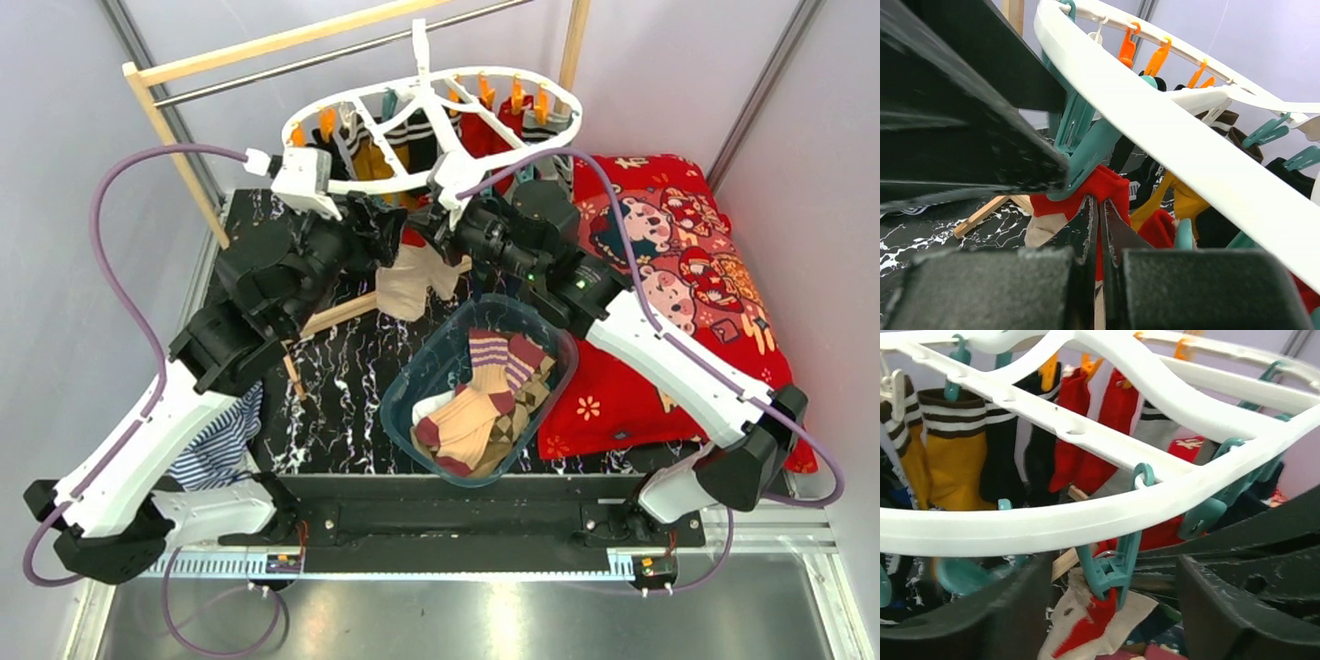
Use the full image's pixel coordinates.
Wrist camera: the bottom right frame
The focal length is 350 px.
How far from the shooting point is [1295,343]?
77.4cm

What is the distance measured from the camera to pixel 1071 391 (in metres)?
0.458

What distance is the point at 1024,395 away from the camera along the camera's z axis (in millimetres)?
211

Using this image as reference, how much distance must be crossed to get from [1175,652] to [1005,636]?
0.552 m

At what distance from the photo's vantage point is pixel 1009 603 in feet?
0.298

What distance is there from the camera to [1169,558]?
173 millimetres

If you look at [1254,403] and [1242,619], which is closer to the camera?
[1242,619]

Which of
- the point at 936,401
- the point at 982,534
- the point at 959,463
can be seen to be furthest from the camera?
the point at 959,463

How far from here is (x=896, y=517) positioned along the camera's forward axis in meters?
0.105

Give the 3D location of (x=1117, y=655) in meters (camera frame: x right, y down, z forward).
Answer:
(0.027, 0.251, 0.530)

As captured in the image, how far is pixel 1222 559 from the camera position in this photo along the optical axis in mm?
159

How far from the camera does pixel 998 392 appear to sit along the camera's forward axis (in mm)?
226

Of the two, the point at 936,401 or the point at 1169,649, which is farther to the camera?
the point at 1169,649

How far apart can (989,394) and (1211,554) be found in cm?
16.6

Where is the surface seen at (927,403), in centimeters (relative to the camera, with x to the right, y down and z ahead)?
(-19.3, -10.2, 40.5)

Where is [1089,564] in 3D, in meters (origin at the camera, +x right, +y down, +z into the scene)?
(-0.004, 0.030, 0.149)

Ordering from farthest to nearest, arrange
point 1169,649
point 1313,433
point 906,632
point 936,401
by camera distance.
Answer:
1. point 1313,433
2. point 1169,649
3. point 936,401
4. point 906,632

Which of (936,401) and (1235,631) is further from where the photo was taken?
(936,401)

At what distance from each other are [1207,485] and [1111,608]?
75mm

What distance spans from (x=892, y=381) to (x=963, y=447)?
0.132 meters

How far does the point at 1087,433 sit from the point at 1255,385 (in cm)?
15.7

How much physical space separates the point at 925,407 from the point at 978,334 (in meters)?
0.110

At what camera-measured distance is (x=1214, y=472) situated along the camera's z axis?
0.143 meters
